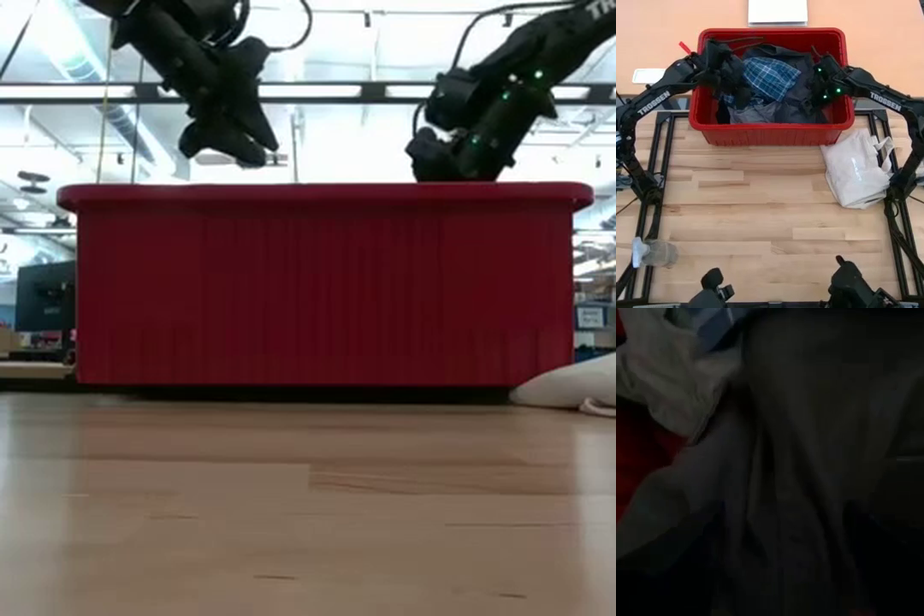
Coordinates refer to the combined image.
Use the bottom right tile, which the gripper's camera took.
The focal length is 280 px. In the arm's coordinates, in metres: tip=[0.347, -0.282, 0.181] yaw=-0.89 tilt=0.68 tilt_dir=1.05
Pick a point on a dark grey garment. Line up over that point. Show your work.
Dark grey garment: pixel (829, 419)
Going straight down, the gripper lands at: (790, 511)
Error right in the picture ≈ 0.017 m
Error up in the picture ≈ 0.040 m
Picture right, in the arm's axes = (cos(yaw), sin(yaw)) = (cos(-0.89), sin(-0.89)) = (0.629, -0.777)
Picture up, in the arm's axes = (-sin(yaw), cos(yaw)) = (0.777, 0.629)
Move = error right × picture right + error up × picture up = 0.017 × (0.629, -0.777) + 0.040 × (0.777, 0.629) = (0.042, 0.012) m
Goal = tip + move = (0.347, -0.282) + (0.042, 0.012) = (0.389, -0.270) m
Distance to move = √(0.042² + 0.012²) = 0.044 m
Lined up already (within 0.02 m)? 0.044 ≥ 0.02, so no
